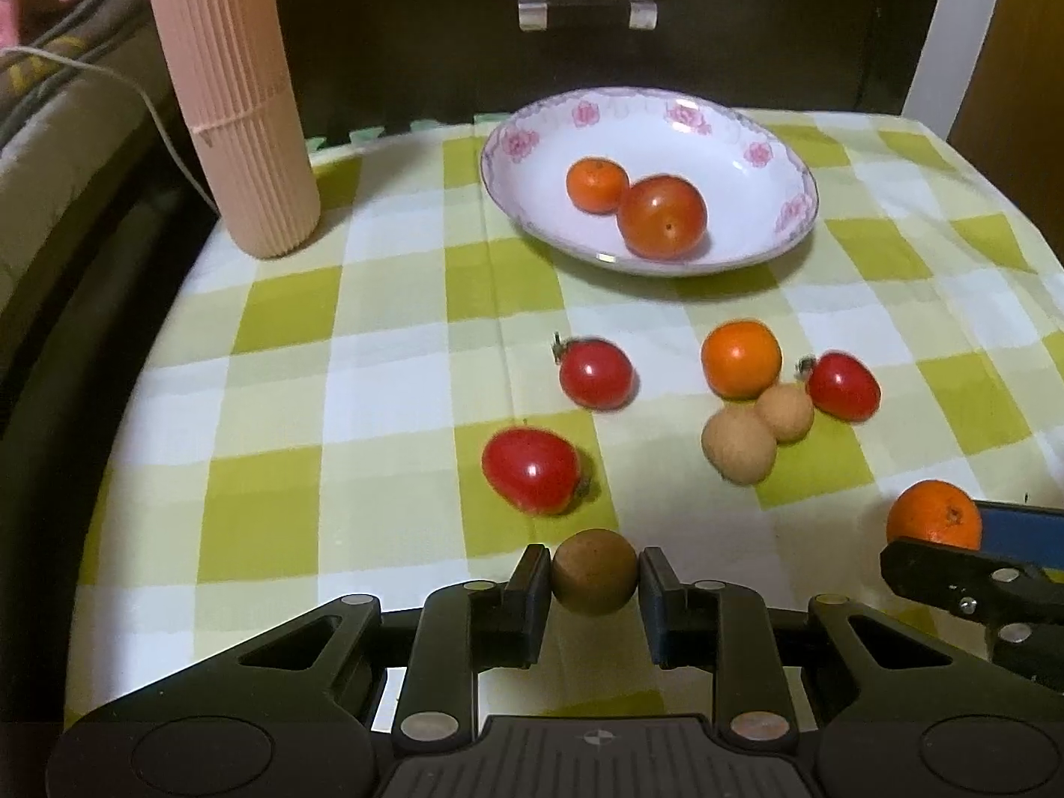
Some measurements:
**Tell me if the red fruit at 530,467 is wider than 0.06 m. Write 1 for yes and 0 for no.**
0

**Which one is more in the foreground, the red fruit at 530,467 or the green-and-white checked cloth at 318,400?**
The red fruit

**which is deeper the ribbed pink tube at 243,126 or the white flowered plate at 755,186**
The white flowered plate

